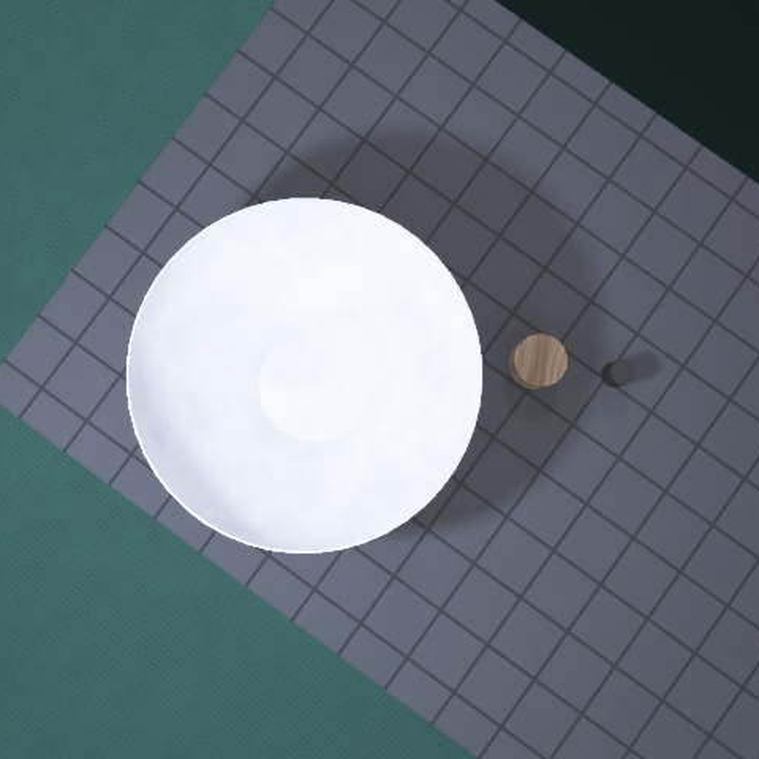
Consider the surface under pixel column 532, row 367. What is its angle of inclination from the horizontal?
Approximately 0 degrees.

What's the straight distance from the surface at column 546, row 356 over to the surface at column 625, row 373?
Approximately 6.7 cm.

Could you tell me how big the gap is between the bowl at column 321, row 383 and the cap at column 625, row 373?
Approximately 14.6 cm.

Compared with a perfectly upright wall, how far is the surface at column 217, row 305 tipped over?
Approximately 33 degrees.

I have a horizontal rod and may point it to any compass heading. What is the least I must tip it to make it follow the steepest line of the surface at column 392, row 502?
Approximately 67 degrees.

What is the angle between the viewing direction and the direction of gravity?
Approximately 4 degrees.

